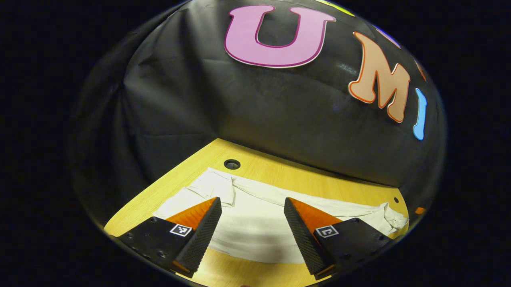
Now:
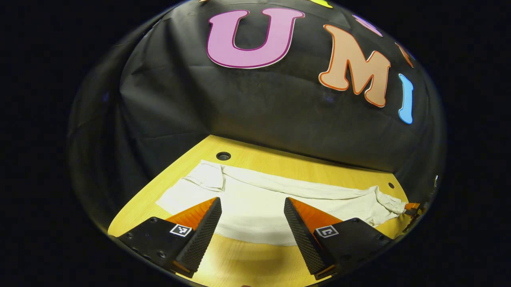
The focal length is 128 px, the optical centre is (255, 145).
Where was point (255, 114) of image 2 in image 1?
[272, 120]
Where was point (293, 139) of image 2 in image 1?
[310, 150]
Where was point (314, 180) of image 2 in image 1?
[328, 196]
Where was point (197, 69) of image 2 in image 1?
[212, 63]
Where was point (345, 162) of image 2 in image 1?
[357, 176]
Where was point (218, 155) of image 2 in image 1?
[226, 163]
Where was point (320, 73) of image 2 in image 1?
[350, 82]
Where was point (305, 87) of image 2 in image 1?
[331, 96]
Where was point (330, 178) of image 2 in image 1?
[343, 193]
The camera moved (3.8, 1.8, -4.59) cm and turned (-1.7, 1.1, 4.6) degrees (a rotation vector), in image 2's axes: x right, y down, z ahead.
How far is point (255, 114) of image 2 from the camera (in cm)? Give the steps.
Same point in image 1: (272, 120)
Lens distortion: too large to triangulate
Depth by eye ≈ 41.7 cm
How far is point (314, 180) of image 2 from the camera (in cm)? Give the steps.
Same point in image 1: (328, 196)
Lens distortion: too large to triangulate
Depth by eye ≈ 37.8 cm
